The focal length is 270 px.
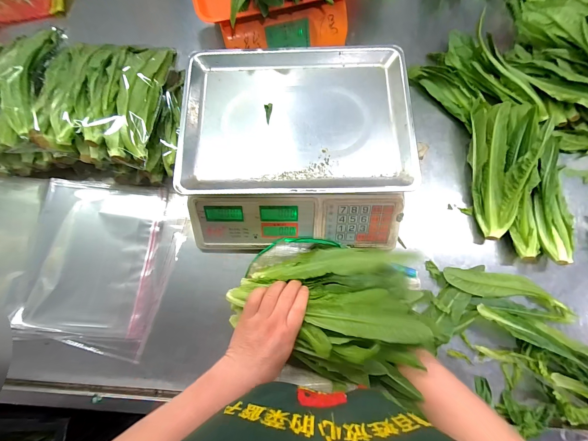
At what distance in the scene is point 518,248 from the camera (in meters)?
0.438

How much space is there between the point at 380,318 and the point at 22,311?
0.558m

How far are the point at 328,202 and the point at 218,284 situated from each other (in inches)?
9.11

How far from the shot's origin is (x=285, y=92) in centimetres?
41.9

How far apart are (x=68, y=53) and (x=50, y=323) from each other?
44.3 cm

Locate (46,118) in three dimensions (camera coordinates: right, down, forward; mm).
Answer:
(-368, -152, 395)

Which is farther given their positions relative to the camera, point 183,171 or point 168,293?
point 168,293

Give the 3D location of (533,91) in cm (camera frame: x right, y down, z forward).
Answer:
(44.2, -23.8, 49.0)

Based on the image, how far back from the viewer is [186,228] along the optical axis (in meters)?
0.465

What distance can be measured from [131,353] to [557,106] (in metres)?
0.858

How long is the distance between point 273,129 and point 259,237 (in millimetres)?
173

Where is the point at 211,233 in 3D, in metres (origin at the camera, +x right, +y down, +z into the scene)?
(-0.134, 0.021, 0.434)

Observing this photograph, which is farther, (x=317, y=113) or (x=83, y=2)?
(x=83, y=2)

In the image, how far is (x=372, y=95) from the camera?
0.412 m

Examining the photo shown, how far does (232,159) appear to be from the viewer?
0.390 metres

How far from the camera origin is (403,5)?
0.593 m

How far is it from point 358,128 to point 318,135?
6.3 cm

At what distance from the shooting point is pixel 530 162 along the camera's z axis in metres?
0.409

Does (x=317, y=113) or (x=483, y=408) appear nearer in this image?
(x=483, y=408)

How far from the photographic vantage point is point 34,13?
0.571m

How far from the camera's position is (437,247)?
459 mm

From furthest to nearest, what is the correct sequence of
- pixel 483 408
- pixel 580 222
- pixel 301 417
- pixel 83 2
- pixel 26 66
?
pixel 83 2, pixel 580 222, pixel 26 66, pixel 483 408, pixel 301 417

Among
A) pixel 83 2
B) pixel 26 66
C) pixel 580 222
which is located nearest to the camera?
pixel 26 66
